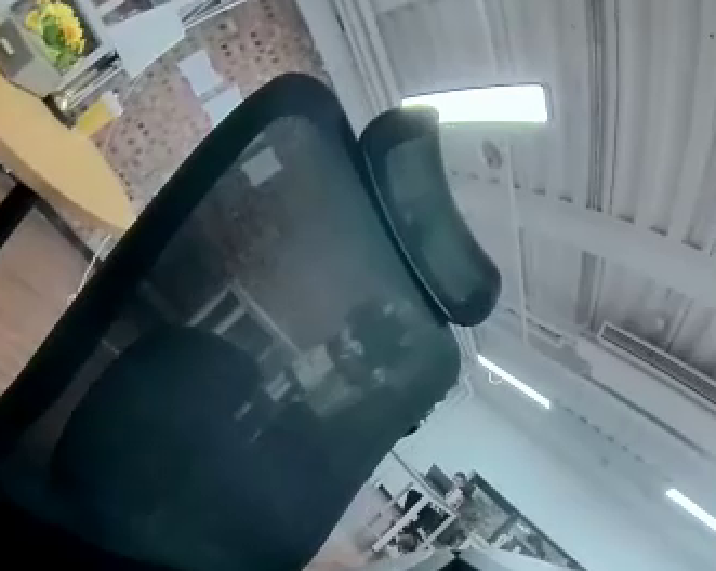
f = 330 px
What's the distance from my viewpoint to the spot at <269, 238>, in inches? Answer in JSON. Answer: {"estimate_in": 13.6}
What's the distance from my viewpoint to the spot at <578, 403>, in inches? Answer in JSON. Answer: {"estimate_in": 111.7}
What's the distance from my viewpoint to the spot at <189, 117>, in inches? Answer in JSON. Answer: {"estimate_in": 88.7}
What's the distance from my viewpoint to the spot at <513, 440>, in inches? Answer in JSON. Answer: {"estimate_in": 131.6}
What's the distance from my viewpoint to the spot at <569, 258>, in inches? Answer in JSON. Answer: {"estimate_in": 89.6}
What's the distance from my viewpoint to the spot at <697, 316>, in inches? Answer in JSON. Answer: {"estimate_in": 56.8}
